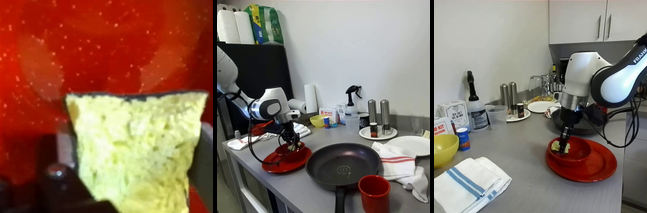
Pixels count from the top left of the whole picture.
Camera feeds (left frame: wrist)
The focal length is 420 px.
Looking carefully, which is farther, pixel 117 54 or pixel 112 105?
pixel 117 54

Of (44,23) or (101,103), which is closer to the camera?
(101,103)

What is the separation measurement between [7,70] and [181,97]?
0.073 metres

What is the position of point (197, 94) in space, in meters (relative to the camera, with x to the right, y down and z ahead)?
(0.033, -0.004, 0.162)

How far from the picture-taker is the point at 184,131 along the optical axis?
159 mm

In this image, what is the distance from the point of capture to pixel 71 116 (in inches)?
6.15

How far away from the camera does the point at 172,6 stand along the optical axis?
187 mm

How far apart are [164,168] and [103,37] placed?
0.212 feet

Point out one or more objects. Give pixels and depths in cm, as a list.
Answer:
- sponge [134,164]: 15.8 cm

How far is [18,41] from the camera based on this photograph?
17.9 cm

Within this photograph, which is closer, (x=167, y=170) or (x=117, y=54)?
(x=167, y=170)

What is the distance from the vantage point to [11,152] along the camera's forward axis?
0.171 meters

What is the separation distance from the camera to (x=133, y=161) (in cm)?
15.8

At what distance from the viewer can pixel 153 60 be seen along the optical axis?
198mm

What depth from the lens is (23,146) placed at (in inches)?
6.91

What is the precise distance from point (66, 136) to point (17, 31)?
0.179 ft

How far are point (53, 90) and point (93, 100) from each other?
0.042m

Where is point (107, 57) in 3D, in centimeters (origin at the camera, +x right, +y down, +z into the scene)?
(0.0, -2.2, 19.3)
